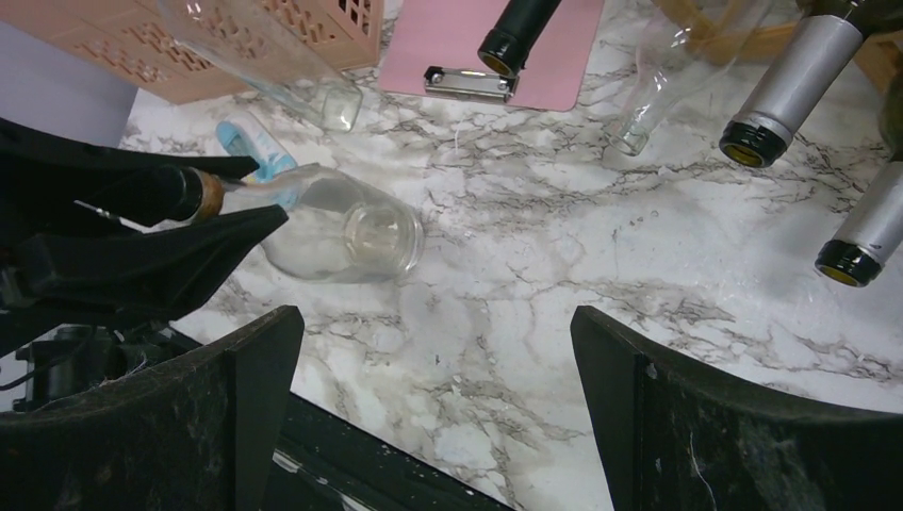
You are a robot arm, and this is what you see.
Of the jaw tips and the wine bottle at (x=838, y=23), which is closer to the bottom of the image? the jaw tips
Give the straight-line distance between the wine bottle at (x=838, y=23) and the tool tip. ~9.0 inches
